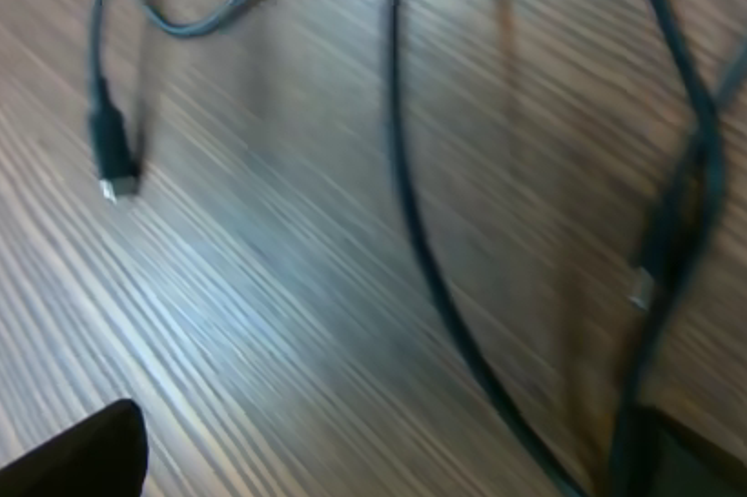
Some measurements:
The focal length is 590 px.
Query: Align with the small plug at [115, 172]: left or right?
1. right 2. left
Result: 2
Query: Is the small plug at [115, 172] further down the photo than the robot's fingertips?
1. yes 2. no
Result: 2
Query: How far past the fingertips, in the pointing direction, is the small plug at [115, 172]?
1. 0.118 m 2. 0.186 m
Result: 1
